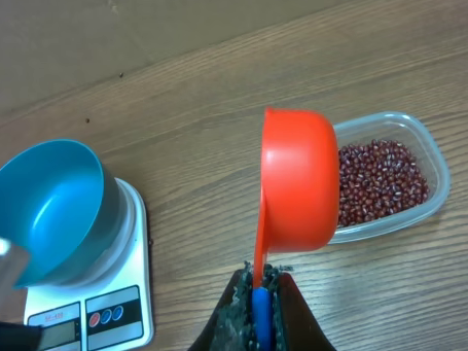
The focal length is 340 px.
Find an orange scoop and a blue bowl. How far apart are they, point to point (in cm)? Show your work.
Orange scoop: pixel (298, 212), depth ≈ 9.3 cm
Blue bowl: pixel (46, 203), depth ≈ 42.4 cm
Gap across the image ≈ 29.7 cm
Depth gap = 42.4 - 9.3 = 33.1 cm
Total distance = √(gap across the image² + depth gap²) = √(29.7² + 33.1²) = 44.5 cm
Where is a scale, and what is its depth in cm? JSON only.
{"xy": [91, 311], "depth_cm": 37.4}
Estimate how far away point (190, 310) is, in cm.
37.3
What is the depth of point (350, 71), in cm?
47.9
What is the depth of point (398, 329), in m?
0.32
